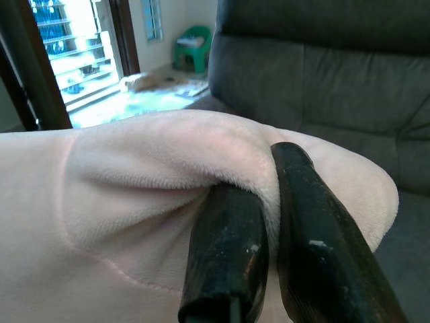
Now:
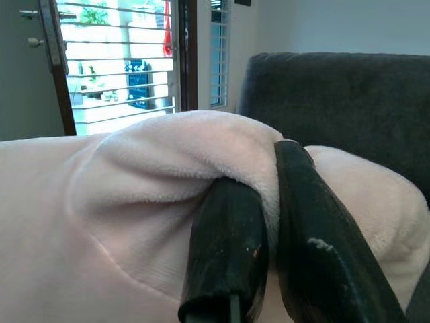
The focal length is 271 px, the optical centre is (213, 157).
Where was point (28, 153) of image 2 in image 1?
out of view
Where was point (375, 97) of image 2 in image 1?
out of view
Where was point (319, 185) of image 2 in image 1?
on the gripper
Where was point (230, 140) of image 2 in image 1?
moved
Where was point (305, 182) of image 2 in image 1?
on the gripper
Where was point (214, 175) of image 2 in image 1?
moved
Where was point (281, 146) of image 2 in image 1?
on the gripper
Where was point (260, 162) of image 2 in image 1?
moved
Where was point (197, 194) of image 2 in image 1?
on the gripper
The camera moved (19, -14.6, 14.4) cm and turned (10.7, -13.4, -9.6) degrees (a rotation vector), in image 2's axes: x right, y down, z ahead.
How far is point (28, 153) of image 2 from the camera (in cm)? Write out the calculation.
Match in image 1: out of view, so can't triangulate
Depth ≈ 11.9 cm
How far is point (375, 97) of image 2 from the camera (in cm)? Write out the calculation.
Match in image 1: out of view, so can't triangulate
Depth ≈ 43.2 cm
